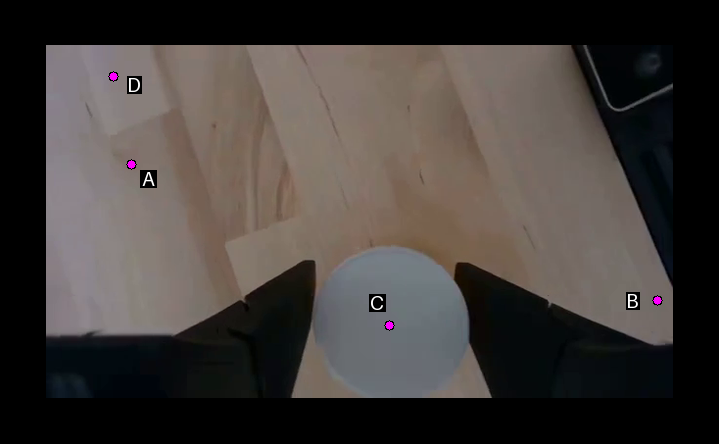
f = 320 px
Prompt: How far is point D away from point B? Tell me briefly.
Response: I'd say 0.305 metres.

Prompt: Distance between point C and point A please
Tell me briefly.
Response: Best guess: 0.171 metres.

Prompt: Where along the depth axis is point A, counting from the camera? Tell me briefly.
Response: 0.174 metres, roughly.

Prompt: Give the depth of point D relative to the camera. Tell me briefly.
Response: About 0.178 metres from the camera.

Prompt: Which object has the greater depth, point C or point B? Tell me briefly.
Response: Point B, it's more distant.

